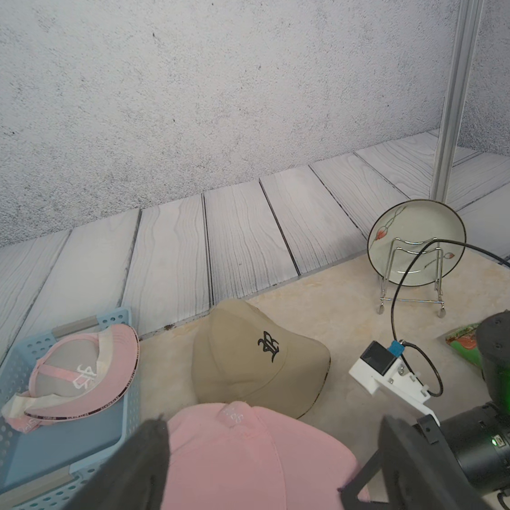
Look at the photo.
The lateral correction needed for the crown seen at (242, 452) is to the left.
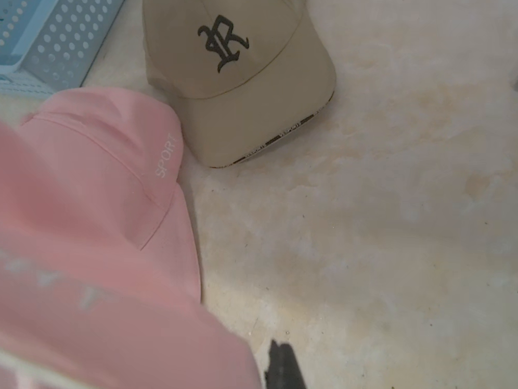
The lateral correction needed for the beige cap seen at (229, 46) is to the left.
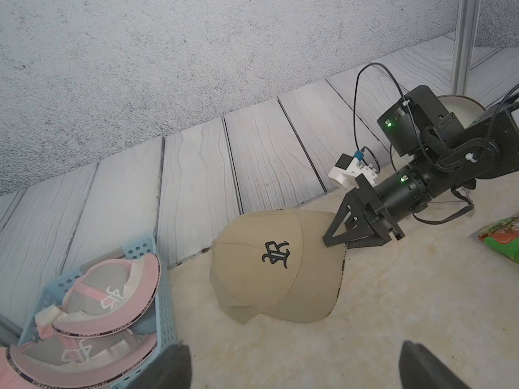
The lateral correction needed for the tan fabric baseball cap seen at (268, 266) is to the left.
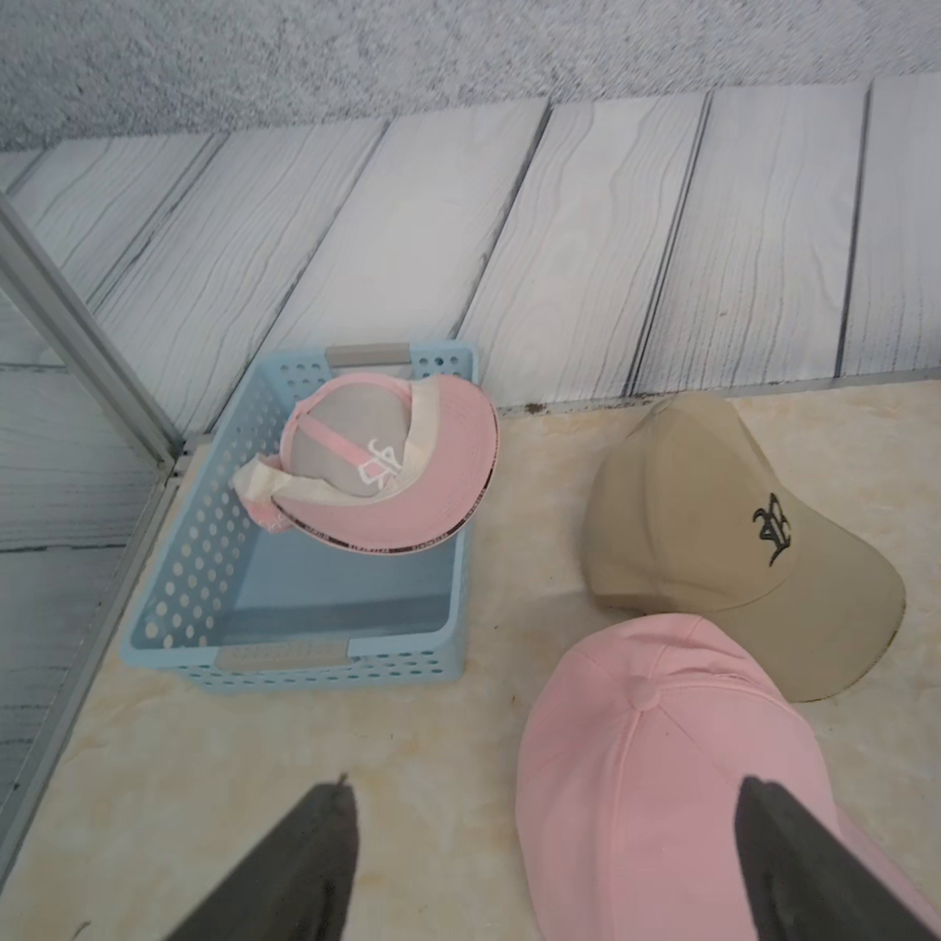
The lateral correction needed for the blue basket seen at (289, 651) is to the left.
